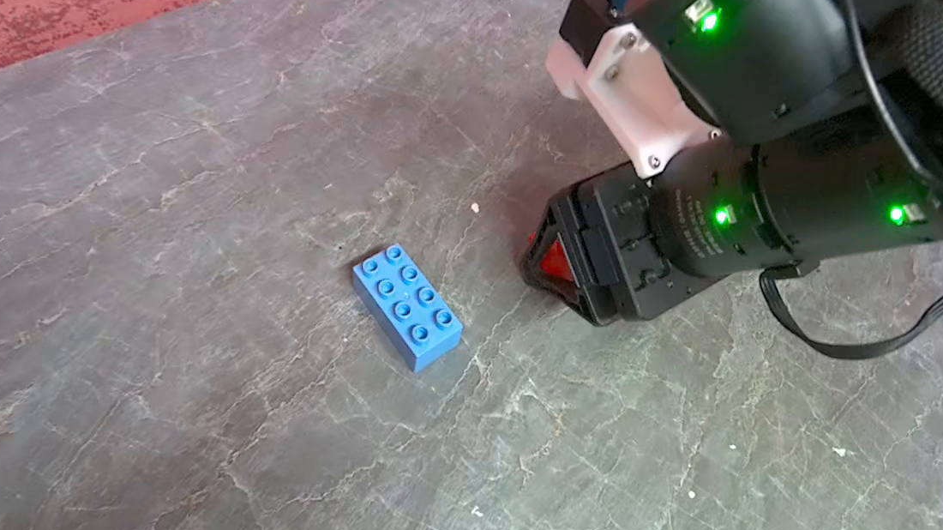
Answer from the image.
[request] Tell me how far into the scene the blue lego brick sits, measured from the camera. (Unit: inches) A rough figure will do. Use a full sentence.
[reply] From the lens, the blue lego brick is about 13 inches away.
